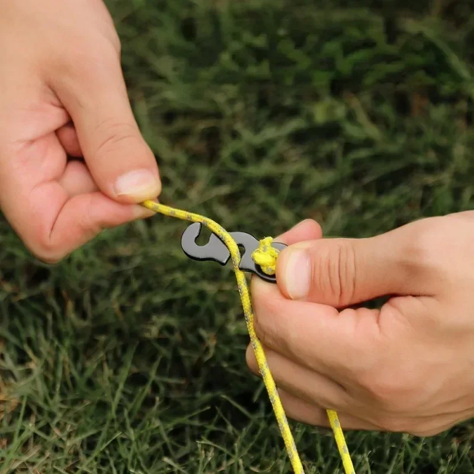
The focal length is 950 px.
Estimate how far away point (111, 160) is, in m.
0.38
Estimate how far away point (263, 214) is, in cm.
50.7
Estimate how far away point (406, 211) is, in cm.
50.8
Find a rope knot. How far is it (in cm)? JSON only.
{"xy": [266, 256], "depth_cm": 34.4}
